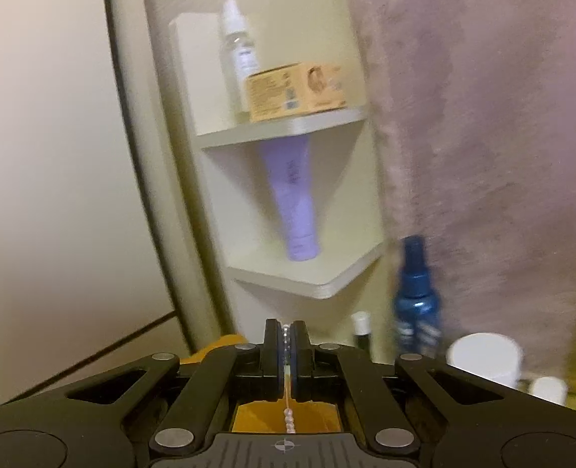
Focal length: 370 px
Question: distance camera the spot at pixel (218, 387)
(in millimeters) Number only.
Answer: 72

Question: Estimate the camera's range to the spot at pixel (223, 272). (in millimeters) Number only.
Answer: 376

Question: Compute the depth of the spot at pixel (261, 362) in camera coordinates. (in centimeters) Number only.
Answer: 9.3

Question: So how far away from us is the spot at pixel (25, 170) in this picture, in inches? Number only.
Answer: 15.7

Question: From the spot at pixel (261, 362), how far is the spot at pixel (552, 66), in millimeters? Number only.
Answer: 257

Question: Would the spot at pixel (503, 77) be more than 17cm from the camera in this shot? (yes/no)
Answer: yes

